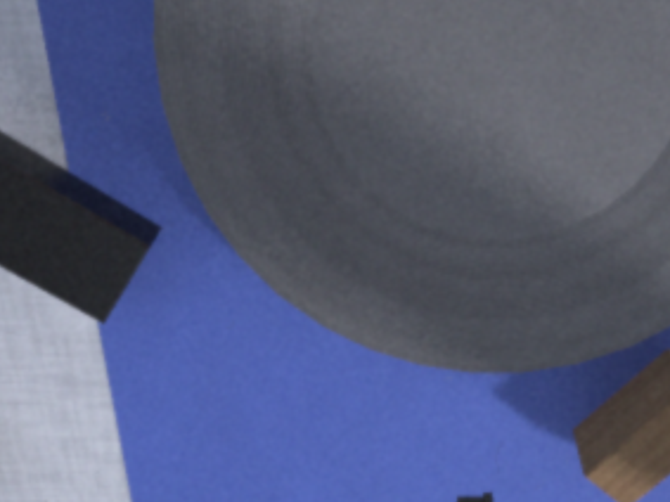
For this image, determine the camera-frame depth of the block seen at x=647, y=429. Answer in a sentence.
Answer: Relative to the camera, the block seen at x=647, y=429 sits at a depth of 15.6 inches.
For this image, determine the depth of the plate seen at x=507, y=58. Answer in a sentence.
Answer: Relative to the camera, the plate seen at x=507, y=58 sits at a depth of 14.9 inches.
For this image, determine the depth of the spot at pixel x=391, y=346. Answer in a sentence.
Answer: Relative to the camera, the spot at pixel x=391, y=346 sits at a depth of 16.2 inches.
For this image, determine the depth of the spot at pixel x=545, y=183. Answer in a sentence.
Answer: Relative to the camera, the spot at pixel x=545, y=183 sits at a depth of 15.6 inches.
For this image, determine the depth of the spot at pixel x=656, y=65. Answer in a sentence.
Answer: Relative to the camera, the spot at pixel x=656, y=65 sits at a depth of 14.7 inches.
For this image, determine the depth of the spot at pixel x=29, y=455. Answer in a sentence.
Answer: Relative to the camera, the spot at pixel x=29, y=455 sits at a depth of 18.6 inches.
